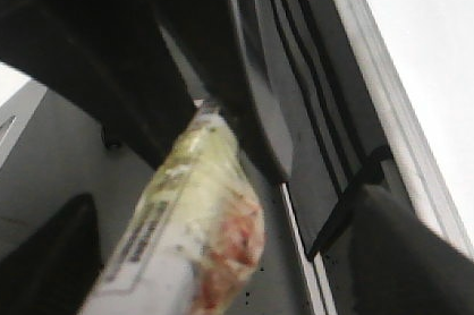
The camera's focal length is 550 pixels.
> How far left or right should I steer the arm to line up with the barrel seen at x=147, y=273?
left: 1.3 cm
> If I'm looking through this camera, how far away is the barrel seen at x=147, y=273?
7.5 cm
